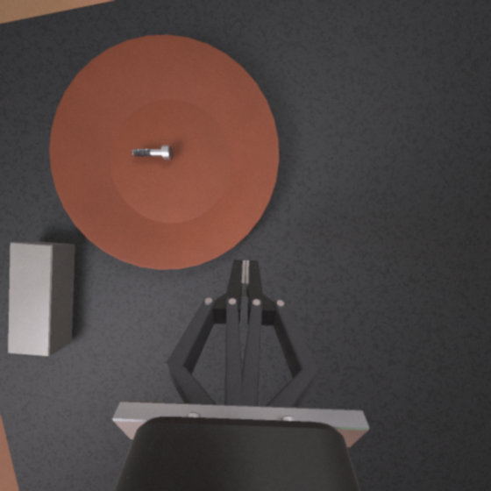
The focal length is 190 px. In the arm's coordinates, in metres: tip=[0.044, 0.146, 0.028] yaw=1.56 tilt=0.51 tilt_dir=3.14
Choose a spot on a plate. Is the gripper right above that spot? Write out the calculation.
Plate: pixel (156, 190)
Where the gripper would land: (246, 259)
Gap right in the picture ≈ -0.107 m
Gap up in the picture ≈ 0.076 m
Picture right, in the arm's axes = (cos(yaw), sin(yaw)) = (cos(1.56), sin(1.56)) = (0.011, 1.000)
Picture up, in the arm's axes = (-sin(yaw), cos(yaw)) = (-1.000, 0.011)
Move = gap right × picture right + gap up × picture up = -0.107 × (0.011, 1.000) + 0.076 × (-1.000, 0.011) = (-0.077, -0.106) m
Goal = tip + move = (0.044, 0.146) + (-0.077, -0.106) = (-0.033, 0.040) m
Distance to move = √((-0.077)² + (-0.106)²) = 0.131 m
Lined up (within 0.02 m)? 0.131 ≥ 0.02, so no
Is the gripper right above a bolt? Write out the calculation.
Bolt: pixel (164, 152)
Where the gripper would land: (246, 259)
Gap right in the picture ≈ -0.092 m
Gap up in the picture ≈ 0.113 m
Picture right, in the arm's axes = (cos(yaw), sin(yaw)) = (cos(1.56), sin(1.56)) = (0.011, 1.000)
Picture up, in the arm's axes = (-sin(yaw), cos(yaw)) = (-1.000, 0.011)
Move = gap right × picture right + gap up × picture up = -0.092 × (0.011, 1.000) + 0.113 × (-1.000, 0.011) = (-0.114, -0.091) m
Goal = tip + move = (0.044, 0.146) + (-0.114, -0.091) = (-0.070, 0.055) m
Distance to move = √((-0.114)² + (-0.091)²) = 0.146 m
Lined up (within 0.02 m)? 0.146 ≥ 0.02, so no
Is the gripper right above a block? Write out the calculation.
Block: pixel (40, 297)
Where the gripper would land: (246, 259)
Gap right in the picture ≈ -0.219 m
Gap up in the picture ≈ -0.046 m
Picture right, in the arm's axes = (cos(yaw), sin(yaw)) = (cos(1.56), sin(1.56)) = (0.011, 1.000)
Picture up, in the arm's axes = (-sin(yaw), cos(yaw)) = (-1.000, 0.011)
Move = gap right × picture right + gap up × picture up = -0.219 × (0.011, 1.000) + (-0.046) × (-1.000, 0.011) = (0.044, -0.220) m
Goal = tip + move = (0.044, 0.146) + (0.044, -0.220) = (0.088, -0.074) m
Distance to move = √(0.044² + (-0.220)²) = 0.224 m
Lined up (within 0.02 m)? 0.224 ≥ 0.02, so no
